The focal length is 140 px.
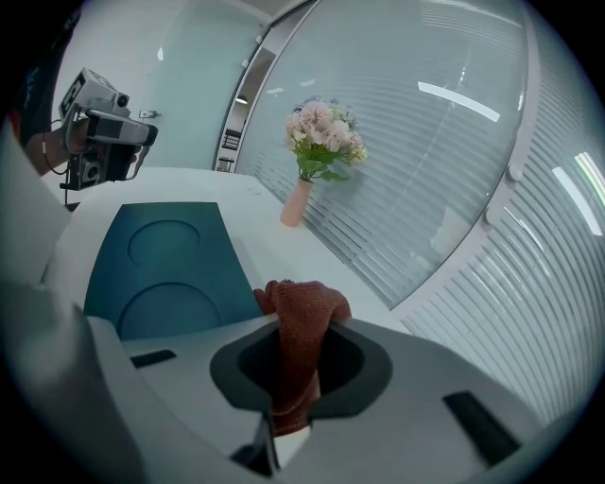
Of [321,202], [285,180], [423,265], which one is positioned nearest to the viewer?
[423,265]

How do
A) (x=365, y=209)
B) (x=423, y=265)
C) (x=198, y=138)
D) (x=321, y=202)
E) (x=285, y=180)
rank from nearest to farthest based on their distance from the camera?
(x=423, y=265) < (x=365, y=209) < (x=321, y=202) < (x=285, y=180) < (x=198, y=138)

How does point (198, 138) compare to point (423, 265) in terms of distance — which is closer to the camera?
point (423, 265)

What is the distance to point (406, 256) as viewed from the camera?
271 mm

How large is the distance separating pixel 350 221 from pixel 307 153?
0.647ft

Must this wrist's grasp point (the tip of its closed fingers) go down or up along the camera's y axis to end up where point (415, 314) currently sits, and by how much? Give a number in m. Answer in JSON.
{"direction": "down", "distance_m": 0.110}

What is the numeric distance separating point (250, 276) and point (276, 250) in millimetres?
94

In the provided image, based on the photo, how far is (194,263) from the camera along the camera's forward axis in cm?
11.9

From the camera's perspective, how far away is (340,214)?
37.8 cm

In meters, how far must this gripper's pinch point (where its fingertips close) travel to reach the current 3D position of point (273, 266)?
0.166

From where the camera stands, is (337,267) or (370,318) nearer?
(370,318)

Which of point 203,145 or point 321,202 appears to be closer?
point 321,202

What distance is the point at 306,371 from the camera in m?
0.071

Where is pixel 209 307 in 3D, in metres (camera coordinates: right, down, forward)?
(-0.078, 0.055, 0.098)

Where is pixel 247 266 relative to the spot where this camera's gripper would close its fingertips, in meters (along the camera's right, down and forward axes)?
(-0.093, -0.009, 0.131)

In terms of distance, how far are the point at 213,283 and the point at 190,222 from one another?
0.325ft

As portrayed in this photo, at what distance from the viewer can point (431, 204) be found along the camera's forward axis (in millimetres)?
224

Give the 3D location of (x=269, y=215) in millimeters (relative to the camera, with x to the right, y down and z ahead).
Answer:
(-103, -78, 413)

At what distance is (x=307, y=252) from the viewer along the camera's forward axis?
0.340m

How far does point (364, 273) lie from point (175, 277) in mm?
366

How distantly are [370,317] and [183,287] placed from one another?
30.5cm

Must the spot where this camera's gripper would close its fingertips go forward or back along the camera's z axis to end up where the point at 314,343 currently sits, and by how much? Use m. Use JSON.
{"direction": "back", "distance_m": 0.037}

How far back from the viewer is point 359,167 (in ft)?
1.067

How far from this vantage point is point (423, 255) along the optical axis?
0.243 metres

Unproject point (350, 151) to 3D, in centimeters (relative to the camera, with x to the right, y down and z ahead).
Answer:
(9.2, -18.0, 25.2)

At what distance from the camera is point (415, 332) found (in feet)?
0.819

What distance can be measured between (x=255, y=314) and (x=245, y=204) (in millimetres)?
363
